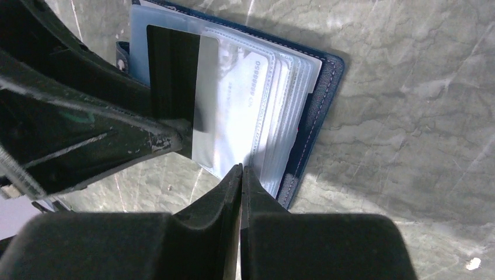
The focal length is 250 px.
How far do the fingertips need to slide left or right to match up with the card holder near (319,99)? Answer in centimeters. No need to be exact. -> 4 cm right.
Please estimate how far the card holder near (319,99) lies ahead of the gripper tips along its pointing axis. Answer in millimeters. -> 15 mm.
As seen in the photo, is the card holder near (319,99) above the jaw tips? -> Yes.
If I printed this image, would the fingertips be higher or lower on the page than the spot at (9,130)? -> Lower.
